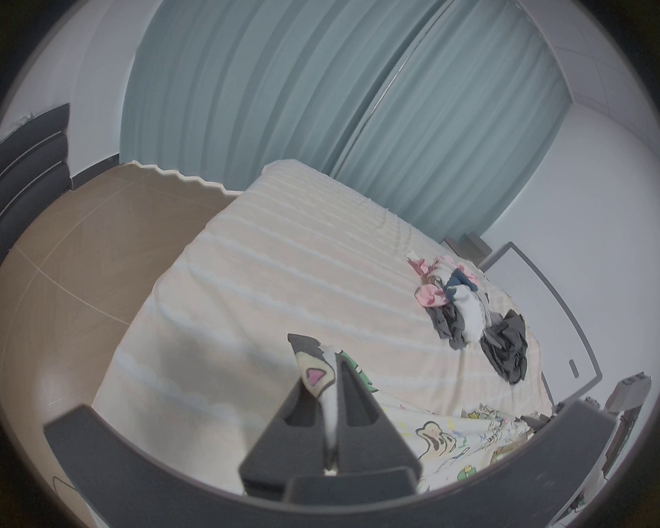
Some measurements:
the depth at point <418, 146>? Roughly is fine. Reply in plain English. The z-distance from the camera to point <418, 146> is 101 cm.
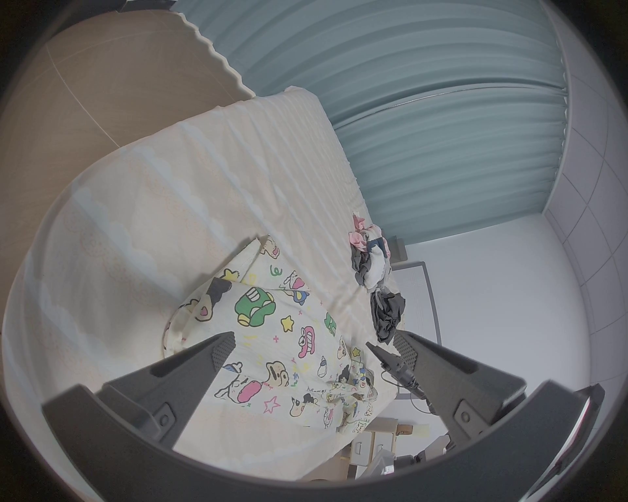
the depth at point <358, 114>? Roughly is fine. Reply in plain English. The z-distance from the camera to point <358, 114> is 99 cm.
